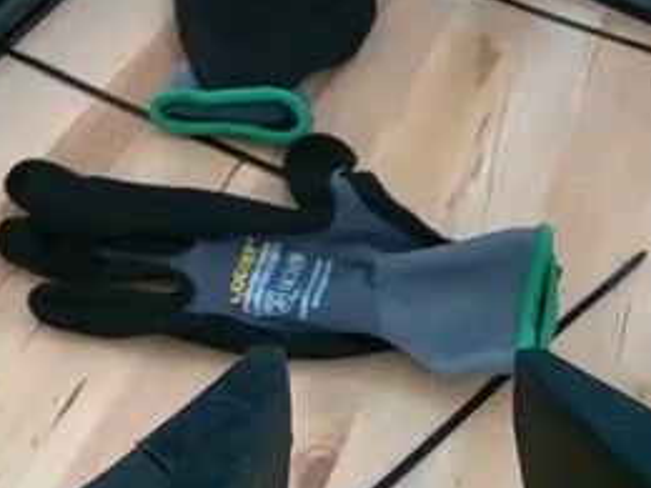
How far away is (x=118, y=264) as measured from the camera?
0.334 m

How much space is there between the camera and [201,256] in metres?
0.341

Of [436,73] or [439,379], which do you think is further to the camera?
[436,73]

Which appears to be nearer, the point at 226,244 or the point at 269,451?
the point at 269,451

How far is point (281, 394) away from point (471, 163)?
34.4cm

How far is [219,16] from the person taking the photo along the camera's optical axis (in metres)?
0.424

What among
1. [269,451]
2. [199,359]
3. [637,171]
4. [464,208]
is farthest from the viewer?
[637,171]

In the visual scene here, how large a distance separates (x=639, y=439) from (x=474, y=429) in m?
0.265

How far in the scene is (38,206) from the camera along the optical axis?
1.095 ft

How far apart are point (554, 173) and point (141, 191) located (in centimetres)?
21.6

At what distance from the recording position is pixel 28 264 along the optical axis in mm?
332

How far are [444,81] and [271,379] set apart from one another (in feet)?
1.251

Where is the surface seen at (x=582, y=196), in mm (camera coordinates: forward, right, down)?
(423, 134, -25)

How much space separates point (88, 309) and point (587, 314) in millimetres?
225

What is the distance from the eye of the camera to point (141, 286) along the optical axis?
1.093 ft

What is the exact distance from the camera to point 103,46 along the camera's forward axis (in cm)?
41.6

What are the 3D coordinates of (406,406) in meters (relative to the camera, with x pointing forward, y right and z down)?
(0.335, 0.034, 0.067)

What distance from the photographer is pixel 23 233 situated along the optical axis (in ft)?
1.098

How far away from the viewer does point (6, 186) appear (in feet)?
1.119

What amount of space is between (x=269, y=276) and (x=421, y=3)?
0.757 feet

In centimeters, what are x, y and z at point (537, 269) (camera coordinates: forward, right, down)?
(34.3, 9.0, 1.1)

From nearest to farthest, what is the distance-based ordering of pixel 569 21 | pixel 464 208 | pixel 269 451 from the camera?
pixel 269 451 → pixel 464 208 → pixel 569 21

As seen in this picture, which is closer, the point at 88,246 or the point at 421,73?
the point at 88,246
